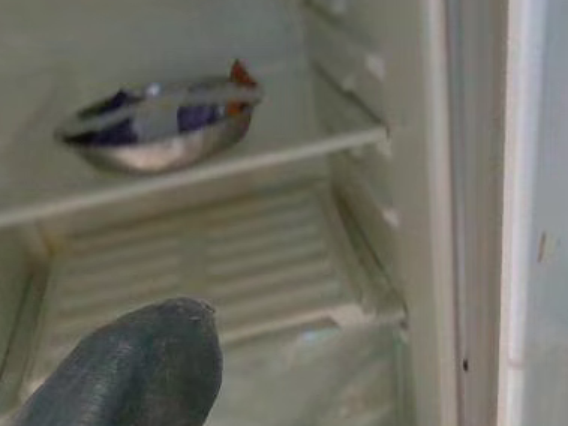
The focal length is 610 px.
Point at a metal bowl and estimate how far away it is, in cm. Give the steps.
Pixel: (158, 117)
Endpoints: (74, 148), (259, 102)
Size in the image = √((259 − 74)² + (148 − 102)²) = 191 px
True size ≈ 14.4 cm
Distance = focal length × true size / size in the image = 610 × 14.4 / 191 = 46.0 cm
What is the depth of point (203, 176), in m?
0.47
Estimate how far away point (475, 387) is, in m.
0.48
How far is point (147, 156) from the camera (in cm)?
45.5
